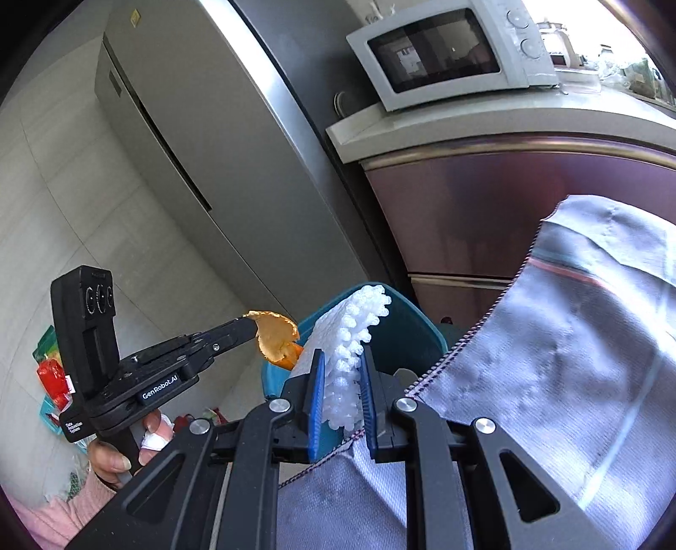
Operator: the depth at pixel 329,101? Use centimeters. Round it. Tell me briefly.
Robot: The scene depth at pixel 329,101 is 47 cm.
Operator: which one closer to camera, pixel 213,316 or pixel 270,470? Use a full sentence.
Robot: Pixel 213,316 and pixel 270,470 differ in depth, and the closer of them is pixel 270,470.
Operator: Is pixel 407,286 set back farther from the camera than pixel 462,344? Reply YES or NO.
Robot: YES
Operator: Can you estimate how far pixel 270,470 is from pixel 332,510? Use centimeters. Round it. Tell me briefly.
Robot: The distance of pixel 332,510 from pixel 270,470 is about 11 cm.
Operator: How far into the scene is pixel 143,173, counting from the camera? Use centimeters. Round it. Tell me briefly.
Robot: Looking through the camera, pixel 143,173 is about 83 cm away.
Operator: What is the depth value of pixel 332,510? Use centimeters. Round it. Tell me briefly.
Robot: From the lens, pixel 332,510 is about 12 cm away.
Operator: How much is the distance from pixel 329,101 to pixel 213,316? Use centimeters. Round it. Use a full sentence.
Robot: Measured point to point, pixel 329,101 and pixel 213,316 are 118 cm apart.
